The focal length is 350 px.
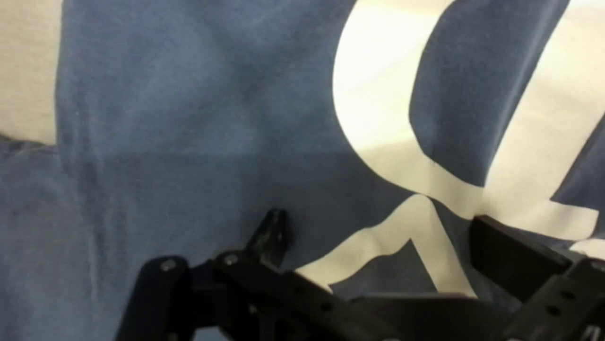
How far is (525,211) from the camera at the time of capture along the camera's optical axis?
0.143 metres

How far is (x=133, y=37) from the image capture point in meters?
0.133

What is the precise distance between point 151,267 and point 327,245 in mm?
75

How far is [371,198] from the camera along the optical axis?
14.6 cm

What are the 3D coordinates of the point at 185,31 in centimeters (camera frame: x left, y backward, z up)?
(4.5, -13.2, 5.3)

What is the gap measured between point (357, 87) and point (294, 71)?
0.025 metres

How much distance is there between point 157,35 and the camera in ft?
0.436

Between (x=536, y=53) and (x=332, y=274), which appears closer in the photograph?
(x=536, y=53)

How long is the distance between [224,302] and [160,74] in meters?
0.089

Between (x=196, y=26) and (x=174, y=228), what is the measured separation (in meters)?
0.083

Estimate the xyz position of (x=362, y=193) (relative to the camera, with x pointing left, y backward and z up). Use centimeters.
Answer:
(-2.5, -14.6, -0.9)

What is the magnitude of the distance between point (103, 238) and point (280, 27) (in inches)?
4.56

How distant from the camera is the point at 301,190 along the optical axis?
147 mm

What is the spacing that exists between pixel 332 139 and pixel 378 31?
0.044 metres

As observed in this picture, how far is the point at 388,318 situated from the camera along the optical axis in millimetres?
86

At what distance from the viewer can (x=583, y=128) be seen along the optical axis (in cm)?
13.1

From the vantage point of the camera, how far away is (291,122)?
14.0cm

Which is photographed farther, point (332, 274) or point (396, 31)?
point (332, 274)

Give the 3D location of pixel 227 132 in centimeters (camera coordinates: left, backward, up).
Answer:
(3.1, -14.1, 1.6)

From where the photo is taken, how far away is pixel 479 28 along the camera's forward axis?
0.124 metres
